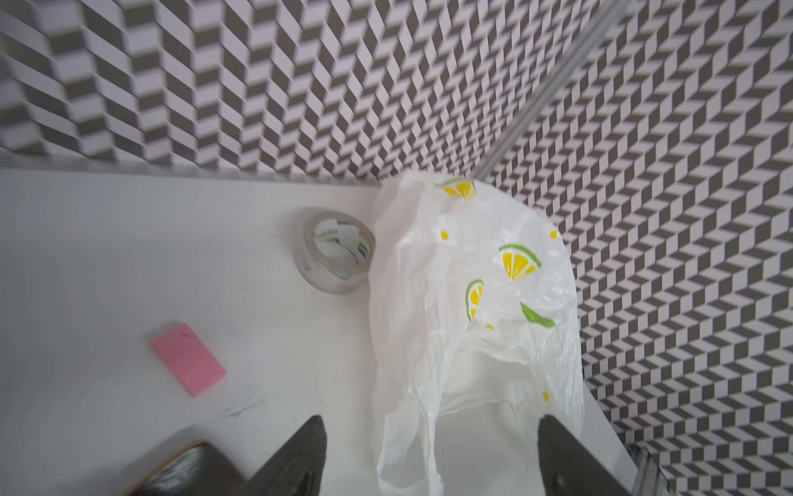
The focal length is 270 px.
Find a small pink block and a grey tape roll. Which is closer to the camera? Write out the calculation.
Small pink block: pixel (180, 348), depth ≈ 25.6 cm
Grey tape roll: pixel (345, 240), depth ≈ 42.1 cm
Compare the depths: 25.6 < 42.1
Closer: small pink block
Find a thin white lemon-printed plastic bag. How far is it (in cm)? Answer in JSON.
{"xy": [433, 321], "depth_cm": 28.0}
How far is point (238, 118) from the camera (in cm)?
35.5
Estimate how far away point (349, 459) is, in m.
0.30
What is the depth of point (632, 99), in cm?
52.8
